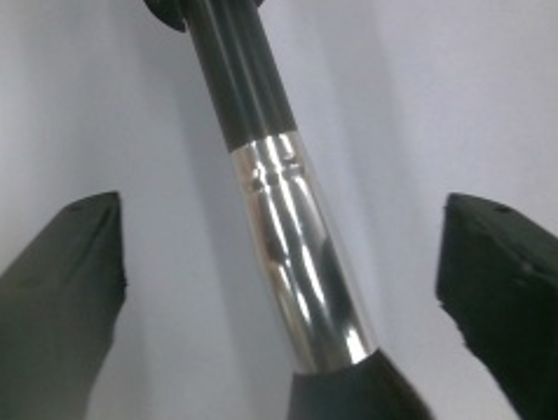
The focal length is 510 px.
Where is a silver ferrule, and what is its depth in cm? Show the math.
Position in the image: (308, 275)
Opposite edges: (261, 139), (340, 367)
Size in the image = √((340 − 261)² + (367 − 139)²) = 241 px
Actual size ≈ 4.9 cm
Depth = focal length × actual size ÷ size in the image = 510 × 4.9 ÷ 241 = 10.4 cm
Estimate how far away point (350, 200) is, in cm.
17.2
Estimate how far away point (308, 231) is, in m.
0.105
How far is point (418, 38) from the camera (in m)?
0.175
